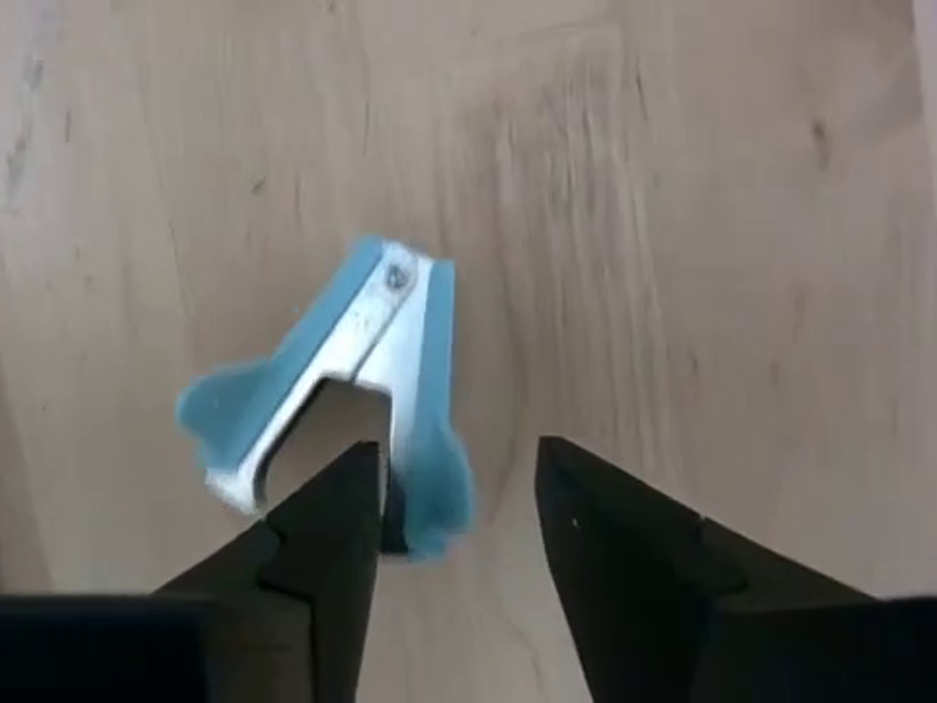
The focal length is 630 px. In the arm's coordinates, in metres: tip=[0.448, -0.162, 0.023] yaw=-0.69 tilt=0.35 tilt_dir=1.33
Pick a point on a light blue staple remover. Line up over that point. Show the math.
Light blue staple remover: pixel (367, 340)
Spot straight below the gripper: (456, 463)
Gap right in the picture ~ -0.016 m
Gap up in the picture ~ 0.021 m
Picture right, in the arm's axes = (cos(yaw), sin(yaw)) = (cos(-0.69), sin(-0.69)) = (0.771, -0.637)
Picture up, in the arm's axes = (-sin(yaw), cos(yaw)) = (0.637, 0.771)
Move = gap right * picture right + gap up * picture up = -0.016 * (0.771, -0.637) + 0.021 * (0.637, 0.771) = (0.001, 0.026) m
Target = tip + move = (0.448, -0.162) + (0.001, 0.026) = (0.449, -0.136) m
Distance to move = sqrt(0.001**2 + 0.026**2) = 0.026 m
Lined up to begin with (within 0.02 m)? 0.026 >= 0.02, so no
